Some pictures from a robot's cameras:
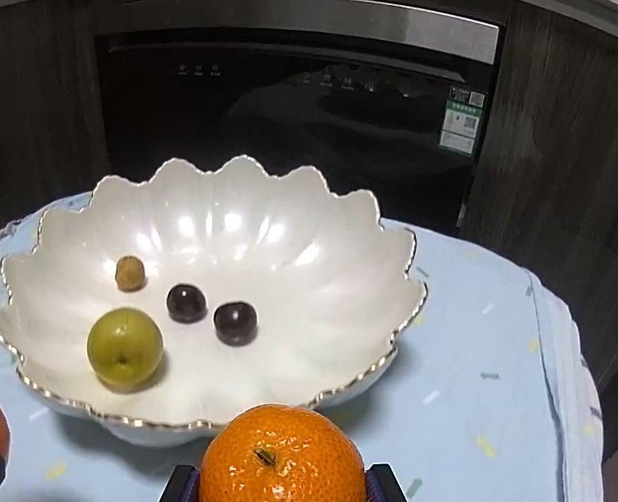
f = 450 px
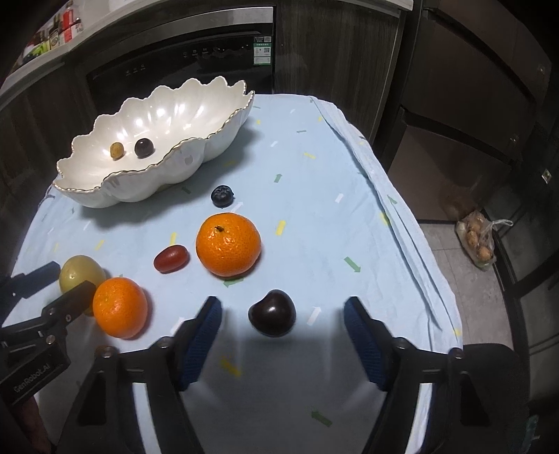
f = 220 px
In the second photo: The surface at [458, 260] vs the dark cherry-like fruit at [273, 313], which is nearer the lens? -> dark cherry-like fruit at [273, 313]
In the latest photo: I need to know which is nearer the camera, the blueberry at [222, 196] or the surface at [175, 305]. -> surface at [175, 305]
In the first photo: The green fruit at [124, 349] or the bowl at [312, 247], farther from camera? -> bowl
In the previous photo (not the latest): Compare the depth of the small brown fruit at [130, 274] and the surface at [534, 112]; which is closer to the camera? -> small brown fruit at [130, 274]
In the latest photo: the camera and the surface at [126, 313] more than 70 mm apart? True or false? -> True.
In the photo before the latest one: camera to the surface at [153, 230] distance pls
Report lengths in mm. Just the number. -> 374
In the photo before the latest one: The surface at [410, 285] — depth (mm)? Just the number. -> 273
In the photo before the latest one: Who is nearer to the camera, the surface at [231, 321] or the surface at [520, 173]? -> surface at [231, 321]
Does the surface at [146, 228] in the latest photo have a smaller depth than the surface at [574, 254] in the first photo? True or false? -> True.
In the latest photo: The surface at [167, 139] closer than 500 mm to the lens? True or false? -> True.
